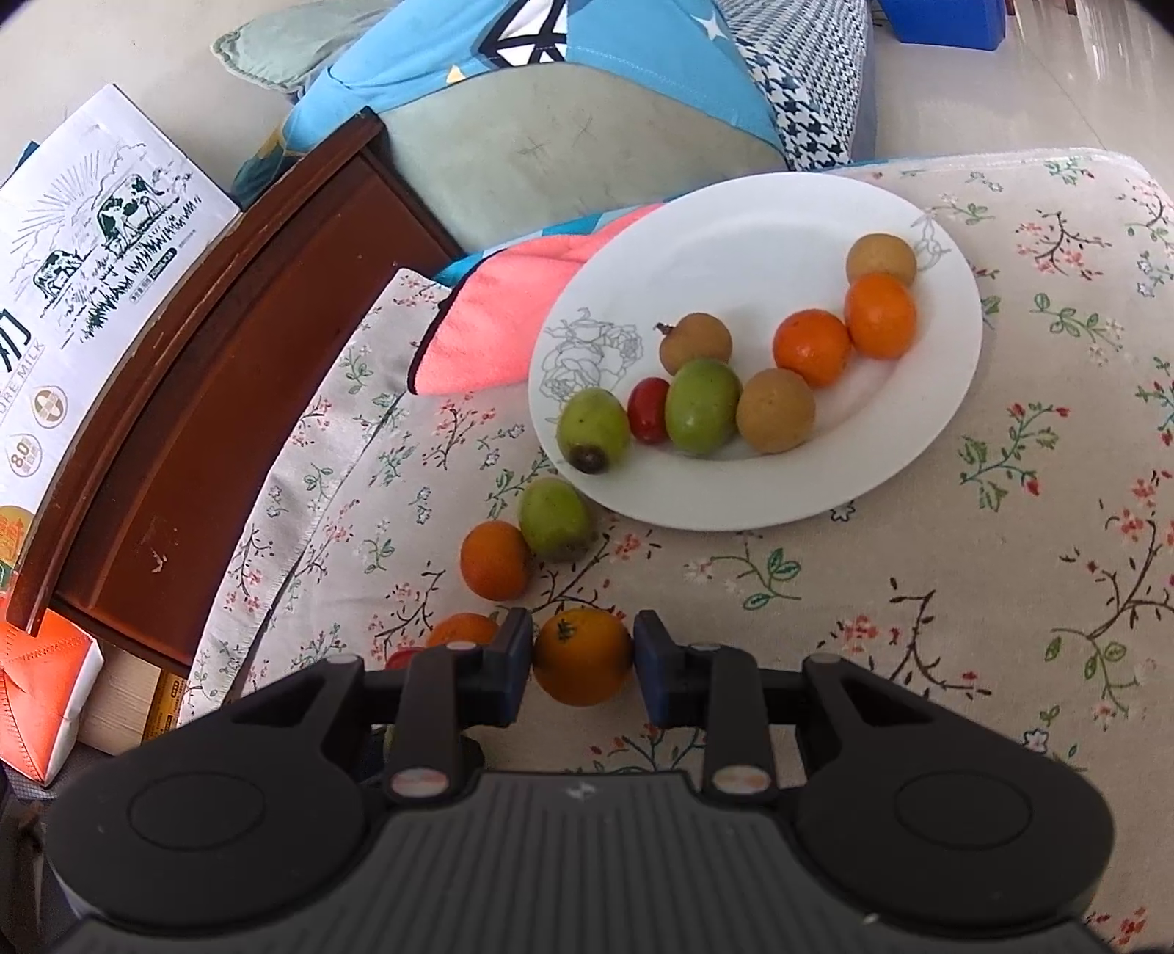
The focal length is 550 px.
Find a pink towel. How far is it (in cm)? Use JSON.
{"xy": [478, 343], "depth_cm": 30.8}
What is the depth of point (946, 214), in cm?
20.7
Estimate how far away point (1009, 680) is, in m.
0.110
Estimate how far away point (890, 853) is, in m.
0.040
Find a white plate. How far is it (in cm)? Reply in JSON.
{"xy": [756, 249], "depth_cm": 24.2}
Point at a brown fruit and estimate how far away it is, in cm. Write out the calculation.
Position in the image: (776, 409)
Endpoints: (775, 368), (775, 453)
Span in the image = 453 - 368 = 85 px
Actual span ≈ 2.9 cm
Distance from the camera = focal length × actual span / span in the image = 550 × 2.9 / 85 = 18.8 cm
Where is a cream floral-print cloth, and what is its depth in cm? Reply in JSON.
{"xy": [1004, 577], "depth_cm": 12.5}
